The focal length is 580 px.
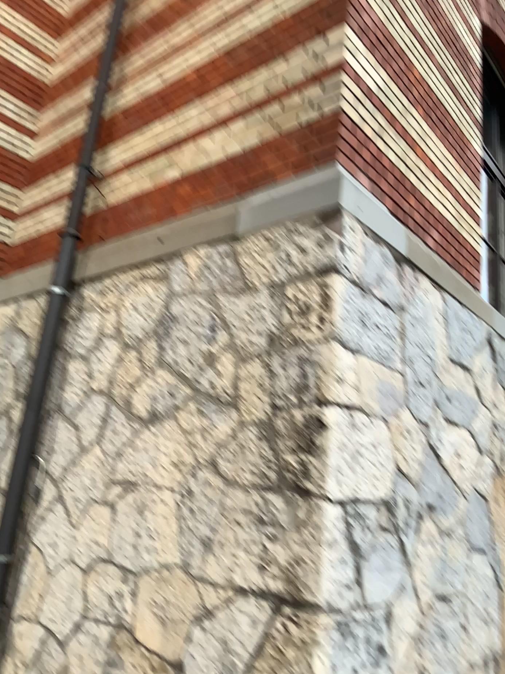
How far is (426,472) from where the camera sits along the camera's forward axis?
2.87 m

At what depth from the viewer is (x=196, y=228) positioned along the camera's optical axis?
3060mm

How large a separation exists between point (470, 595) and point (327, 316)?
6.14ft

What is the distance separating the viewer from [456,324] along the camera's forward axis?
339 cm

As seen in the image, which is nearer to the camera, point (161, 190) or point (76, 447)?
point (76, 447)

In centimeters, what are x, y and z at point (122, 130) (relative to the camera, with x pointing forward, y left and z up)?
(402, 90, 143)

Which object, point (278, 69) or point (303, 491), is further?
point (278, 69)

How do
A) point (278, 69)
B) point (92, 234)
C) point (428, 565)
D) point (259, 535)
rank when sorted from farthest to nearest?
point (92, 234), point (278, 69), point (428, 565), point (259, 535)

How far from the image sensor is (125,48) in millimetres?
4353

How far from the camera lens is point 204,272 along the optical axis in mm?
2922

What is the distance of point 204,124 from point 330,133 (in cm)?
93

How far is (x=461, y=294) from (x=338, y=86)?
1.39 m

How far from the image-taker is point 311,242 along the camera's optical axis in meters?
2.62

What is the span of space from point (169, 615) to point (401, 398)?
4.60ft

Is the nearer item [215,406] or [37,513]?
[215,406]

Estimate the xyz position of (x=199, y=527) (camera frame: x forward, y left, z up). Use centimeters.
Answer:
(249, 23, -81)

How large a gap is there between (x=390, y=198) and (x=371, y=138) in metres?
0.33

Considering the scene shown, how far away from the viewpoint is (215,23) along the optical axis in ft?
12.2

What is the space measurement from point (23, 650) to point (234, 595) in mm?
1469

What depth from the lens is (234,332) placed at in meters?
2.64

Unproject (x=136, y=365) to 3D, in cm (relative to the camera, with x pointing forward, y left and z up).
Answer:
(309, 62, -15)

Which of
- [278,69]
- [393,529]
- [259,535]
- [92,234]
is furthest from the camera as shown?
[92,234]

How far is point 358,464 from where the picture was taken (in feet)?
7.73
